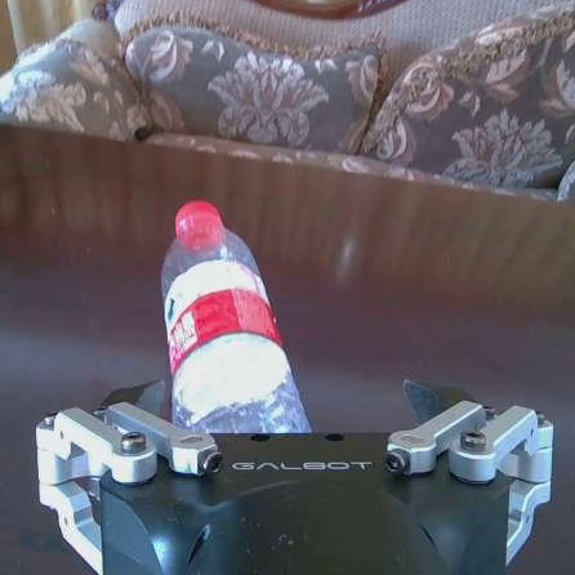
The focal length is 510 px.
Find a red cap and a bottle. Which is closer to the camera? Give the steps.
Red cap: at (199, 226), depth ~ 32.3 cm
Bottle: at (233, 382), depth ~ 22.6 cm
Compare the depths: 22.6 < 32.3
Closer: bottle
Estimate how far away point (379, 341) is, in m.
0.336
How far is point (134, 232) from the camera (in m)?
0.395
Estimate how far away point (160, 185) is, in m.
0.449
